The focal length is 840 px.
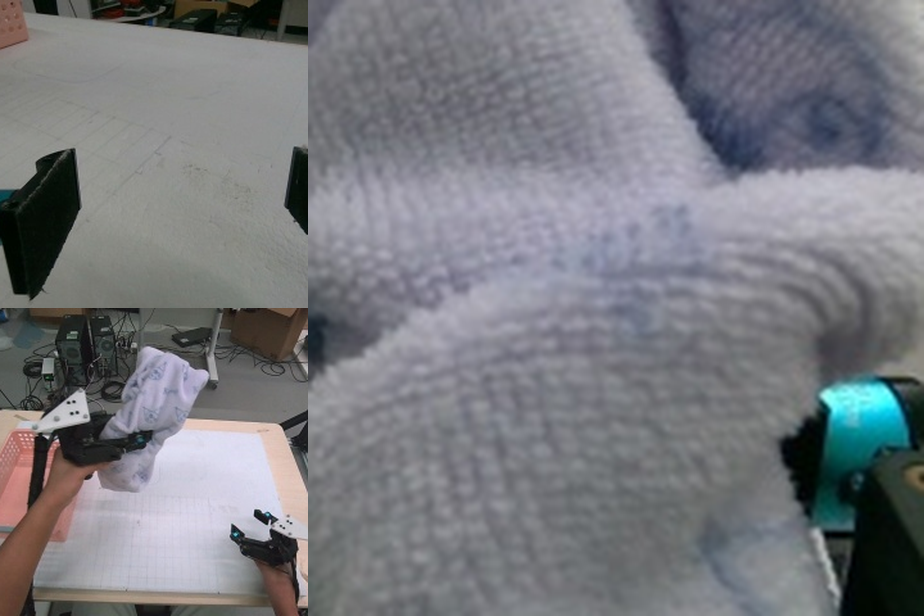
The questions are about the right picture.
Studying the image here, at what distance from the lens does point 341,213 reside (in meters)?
0.067

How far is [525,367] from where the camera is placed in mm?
61

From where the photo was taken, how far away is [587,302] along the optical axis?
62 mm

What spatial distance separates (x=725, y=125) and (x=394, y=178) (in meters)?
0.030

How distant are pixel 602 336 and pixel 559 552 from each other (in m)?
0.016

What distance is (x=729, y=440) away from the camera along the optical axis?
2.56 inches

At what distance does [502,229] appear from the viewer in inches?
2.62

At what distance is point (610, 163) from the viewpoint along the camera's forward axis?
70 mm

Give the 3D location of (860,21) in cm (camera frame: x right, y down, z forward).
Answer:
(2.0, -2.4, 7.5)

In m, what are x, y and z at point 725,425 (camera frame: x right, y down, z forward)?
(0.008, 0.009, 0.065)

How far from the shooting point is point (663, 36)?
78mm

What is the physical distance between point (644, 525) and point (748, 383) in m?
0.013

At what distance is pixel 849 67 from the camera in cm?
7.6

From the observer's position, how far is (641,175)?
70mm

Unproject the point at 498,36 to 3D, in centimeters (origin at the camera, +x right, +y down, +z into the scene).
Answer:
(-1.0, -2.3, 6.9)

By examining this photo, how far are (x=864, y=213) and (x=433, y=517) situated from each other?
4.0 cm

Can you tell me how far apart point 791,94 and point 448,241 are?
0.033 meters
